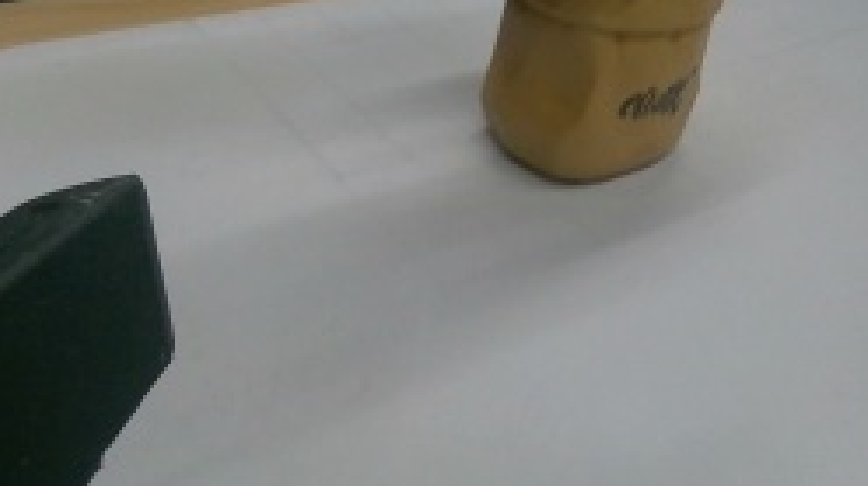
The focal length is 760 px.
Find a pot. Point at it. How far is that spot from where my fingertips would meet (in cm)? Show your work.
Where the fingertips would meet: pixel (538, 219), depth ≈ 10.8 cm
Pot: pixel (603, 54), depth ≈ 25.5 cm
Ahead = object depth − fingertip depth = 25.5 − 10.8 = 14.7 cm
Right of the fingertips ≈ 2.8 cm
Down from the fingertips ≈ -6.2 cm
Straight-line distance = √(ahead² + right² + down²) = √(14.7² + 2.8² + (-6.2)²) = 16.2 cm
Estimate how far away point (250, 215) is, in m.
0.25
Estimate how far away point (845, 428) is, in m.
0.21
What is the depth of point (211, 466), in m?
0.18
